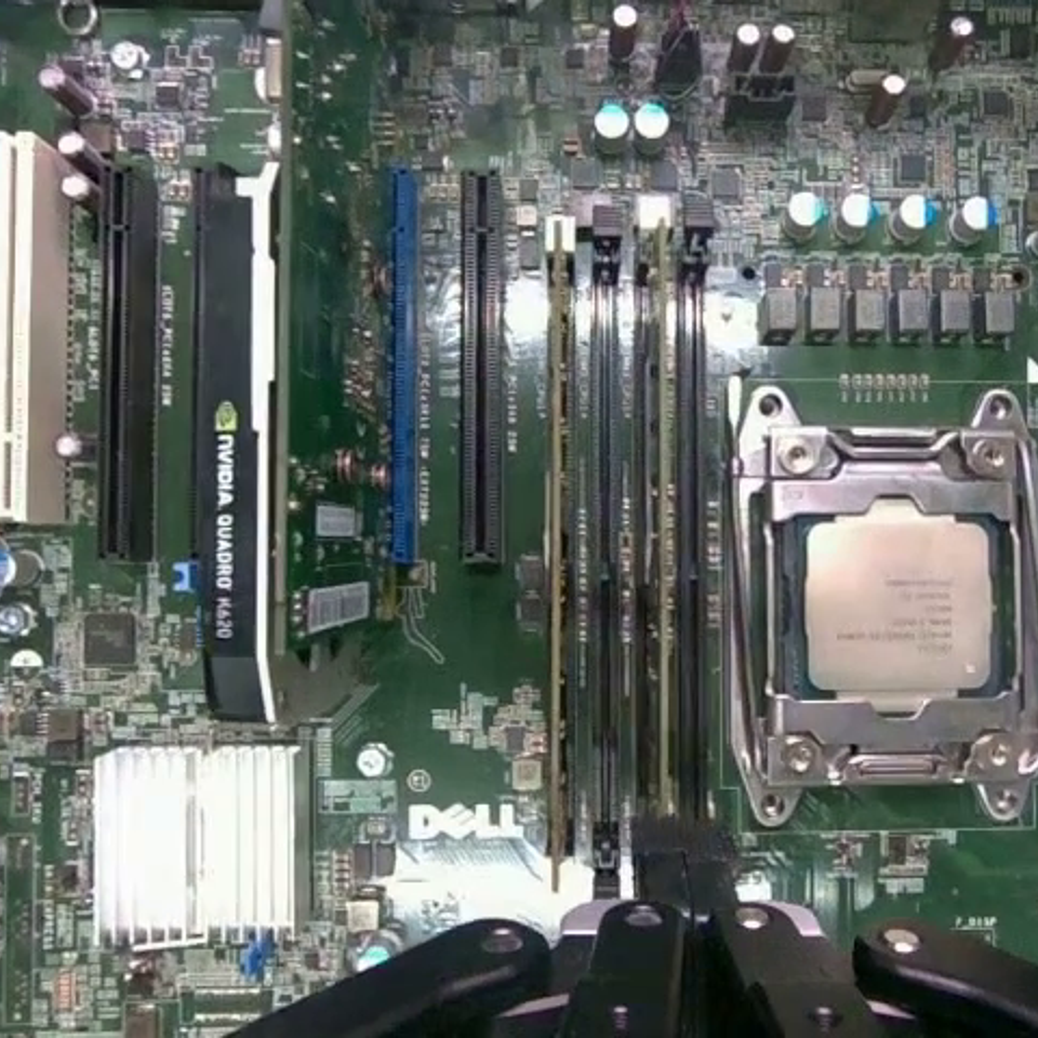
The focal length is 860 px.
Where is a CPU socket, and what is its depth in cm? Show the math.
Pixel: (902, 595)
Edges: (893, 429), (893, 783)
Span in the image = 783 - 429 = 354 px
Actual span ~ 8.3 cm
Depth = focal length * actual span / span in the image = 860 * 8.3 / 354 = 20.2 cm
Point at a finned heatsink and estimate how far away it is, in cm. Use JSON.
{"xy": [191, 814], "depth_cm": 18.8}
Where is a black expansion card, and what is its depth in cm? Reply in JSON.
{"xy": [236, 431], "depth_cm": 13.2}
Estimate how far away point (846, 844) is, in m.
0.202
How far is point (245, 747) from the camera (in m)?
0.193
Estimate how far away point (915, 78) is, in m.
0.209
